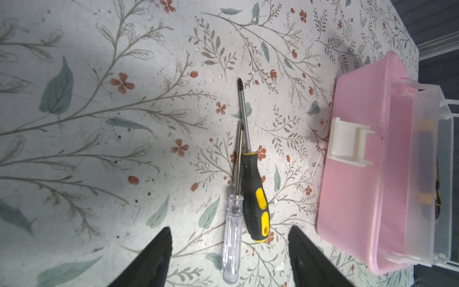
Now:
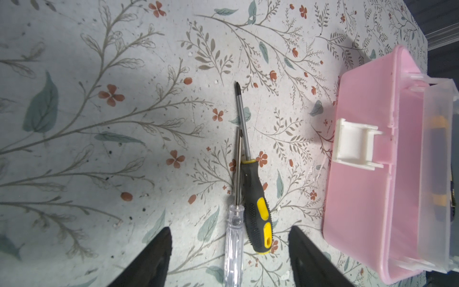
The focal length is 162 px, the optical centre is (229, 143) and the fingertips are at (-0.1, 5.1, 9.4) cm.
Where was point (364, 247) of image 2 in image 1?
[355, 240]
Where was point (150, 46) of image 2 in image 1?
[160, 39]
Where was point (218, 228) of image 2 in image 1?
[218, 216]
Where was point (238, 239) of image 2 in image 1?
[237, 227]
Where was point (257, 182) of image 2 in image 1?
[256, 174]
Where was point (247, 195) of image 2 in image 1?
[246, 186]
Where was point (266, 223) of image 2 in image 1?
[264, 212]
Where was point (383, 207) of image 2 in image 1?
[373, 201]
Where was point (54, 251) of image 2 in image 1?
[64, 227]
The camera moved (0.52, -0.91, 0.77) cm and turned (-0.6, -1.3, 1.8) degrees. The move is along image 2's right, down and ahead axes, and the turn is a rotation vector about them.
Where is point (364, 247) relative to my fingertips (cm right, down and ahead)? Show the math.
In image 1: (355, 240)
Lens distortion: small
Corrected for the turn = (355, 240) rotated by (0.6, 1.3, -1.8) degrees = (363, 235)
Disparity in y = 235 - 247 = -12 px
Pixels from centre = 235 - 143 = 92 px
Depth = (focal length · move down - pixels from centre · move ahead) / disparity = (162 · (-0.91) - 92 · 0.77) / (-12) = (-147.42 - 70.84) / (-12) = -218.26 / (-12) = 18.2 cm
Right of the camera ≈ 15.2 cm
Down from the camera ≈ 11.0 cm
From the fingertips = (right, down, depth) - fingertips = (15.2, 11.0, 18.2) - (-0.1, 5.1, 9.4) = (15.3, 5.9, 8.8) cm
Between the fingers? no
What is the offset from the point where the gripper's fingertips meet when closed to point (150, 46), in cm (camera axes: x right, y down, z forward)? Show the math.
In image 1: (160, 39)
Lens distortion: small
Corrected for the turn = (160, 39) rotated by (0.6, 1.3, -1.8) degrees = (161, 40)
Disparity in x = 161 - 150 = 11 px
Pixels from centre = 161 - 229 = -68 px
Depth = (focal length · move right - pixels from centre · move ahead) / disparity = (162 · 0.52 - (-68) · 0.77) / 11 = (84.24 - (-52.36)) / 11 = 136.6 / 11 = 12.4 cm
Right of the camera ≈ -6.2 cm
Down from the camera ≈ -6.9 cm
From the fingertips = (right, down, depth) - fingertips = (-6.2, -6.9, 12.4) - (-0.1, 5.1, 9.4) = (-6.1, -12.0, 3.0) cm
Between the fingers? no
